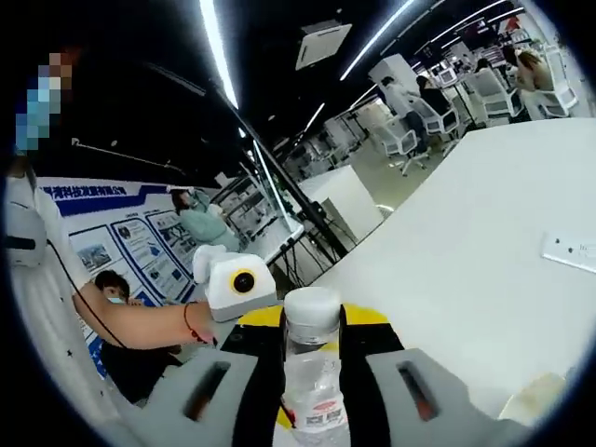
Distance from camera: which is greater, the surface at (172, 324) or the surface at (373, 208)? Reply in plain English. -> Between the surface at (172, 324) and the surface at (373, 208), the more distant from the lens is the surface at (373, 208).
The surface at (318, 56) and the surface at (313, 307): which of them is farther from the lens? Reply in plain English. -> From the camera's viewpoint, the farther of the surface at (318, 56) and the surface at (313, 307) is the surface at (318, 56).
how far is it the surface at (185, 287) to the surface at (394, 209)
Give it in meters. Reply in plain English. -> Measured in 3D, the distance from the surface at (185, 287) to the surface at (394, 209) is 2.72 metres.
